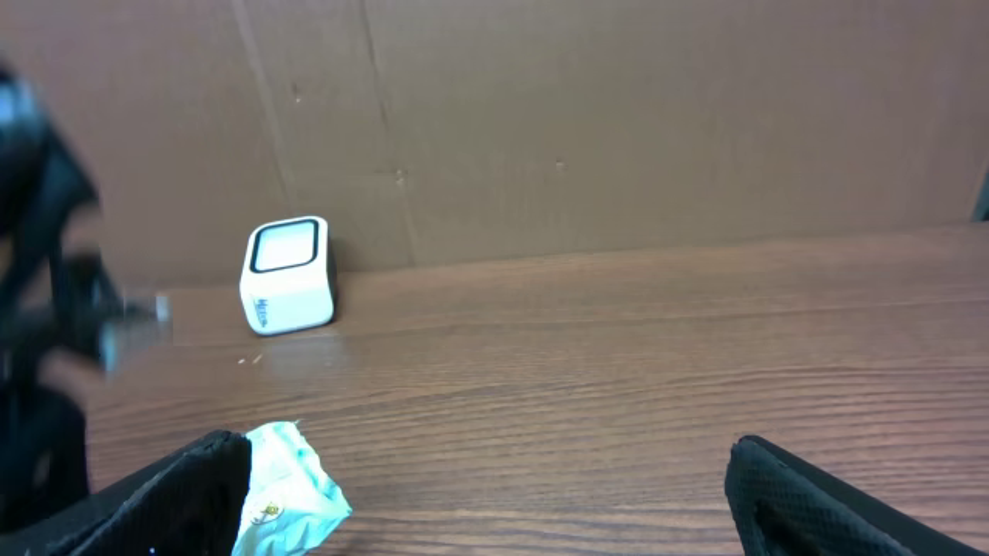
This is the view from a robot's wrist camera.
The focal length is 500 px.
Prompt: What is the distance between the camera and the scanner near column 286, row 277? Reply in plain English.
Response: Judging by eye, the scanner near column 286, row 277 is 514 mm from the camera.

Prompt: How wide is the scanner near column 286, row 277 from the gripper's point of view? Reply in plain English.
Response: The width of the scanner near column 286, row 277 is 93 mm.

